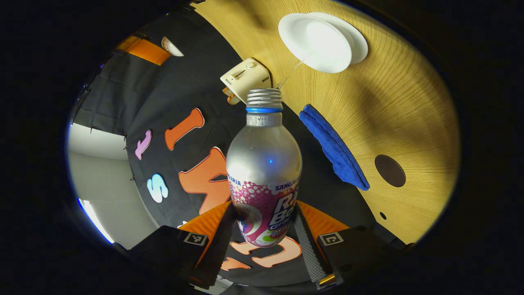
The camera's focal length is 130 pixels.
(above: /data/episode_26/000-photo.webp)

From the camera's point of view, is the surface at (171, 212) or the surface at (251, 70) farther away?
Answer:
The surface at (171, 212).
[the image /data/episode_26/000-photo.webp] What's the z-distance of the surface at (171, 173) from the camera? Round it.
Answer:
About 0.60 meters.
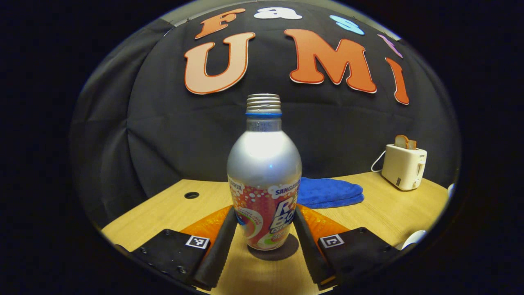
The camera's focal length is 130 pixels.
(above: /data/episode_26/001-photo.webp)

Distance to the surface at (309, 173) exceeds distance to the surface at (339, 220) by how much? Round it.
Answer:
About 0.22 meters.
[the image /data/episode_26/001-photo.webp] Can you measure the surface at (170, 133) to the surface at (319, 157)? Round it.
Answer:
About 0.59 meters.
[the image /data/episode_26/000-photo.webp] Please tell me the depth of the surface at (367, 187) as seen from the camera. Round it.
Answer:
About 0.30 meters.
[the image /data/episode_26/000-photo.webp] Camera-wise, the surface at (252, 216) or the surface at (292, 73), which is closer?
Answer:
The surface at (252, 216).
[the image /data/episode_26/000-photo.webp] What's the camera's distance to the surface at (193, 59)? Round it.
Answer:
About 0.47 meters.
